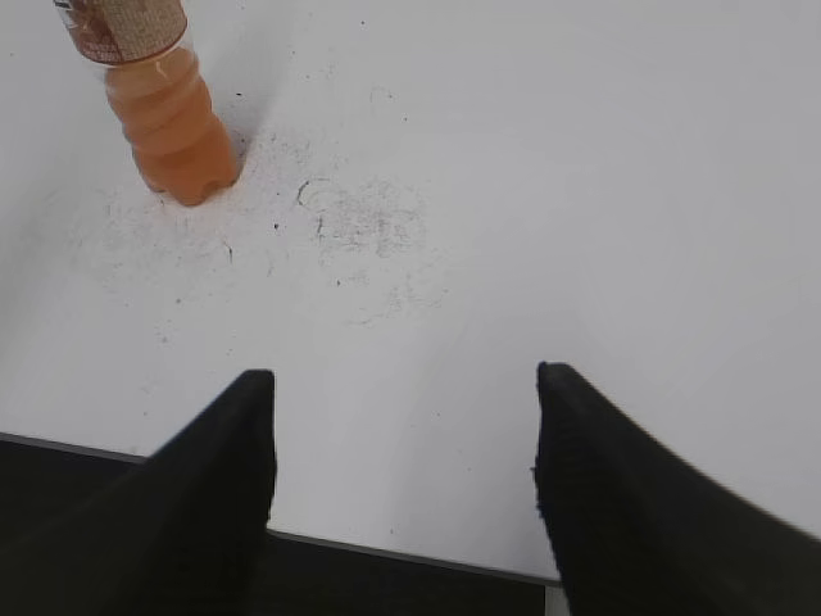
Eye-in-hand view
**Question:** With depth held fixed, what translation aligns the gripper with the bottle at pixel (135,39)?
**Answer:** Left 12.5 centimetres, up 5.4 centimetres

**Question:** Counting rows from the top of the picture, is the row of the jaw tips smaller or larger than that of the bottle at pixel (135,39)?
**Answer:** Larger

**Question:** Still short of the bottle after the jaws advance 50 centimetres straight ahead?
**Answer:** No

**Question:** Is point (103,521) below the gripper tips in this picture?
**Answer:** Yes

